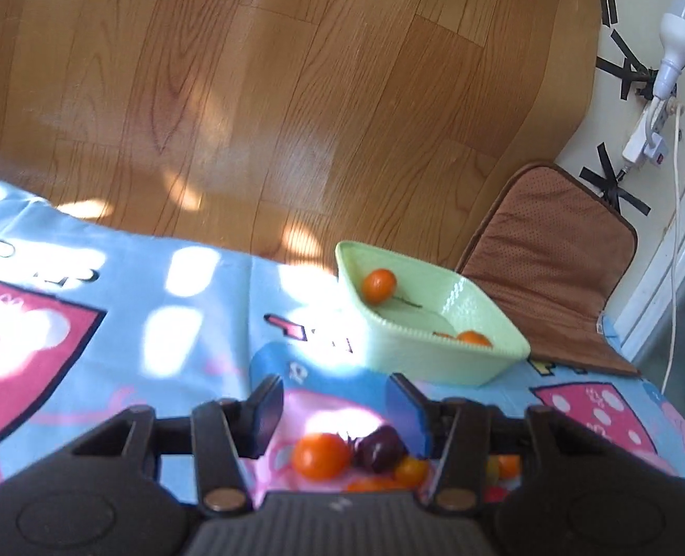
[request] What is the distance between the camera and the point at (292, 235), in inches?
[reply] That's 18.4 in.
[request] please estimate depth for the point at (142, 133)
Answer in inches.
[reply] That's 14.8 in.
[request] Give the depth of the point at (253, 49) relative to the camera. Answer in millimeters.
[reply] Looks like 351 mm.
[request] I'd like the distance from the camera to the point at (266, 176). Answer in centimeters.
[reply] Roughly 43.3 cm from the viewpoint.
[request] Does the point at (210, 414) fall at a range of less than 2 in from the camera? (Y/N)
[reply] N
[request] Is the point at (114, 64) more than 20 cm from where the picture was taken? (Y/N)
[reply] Y
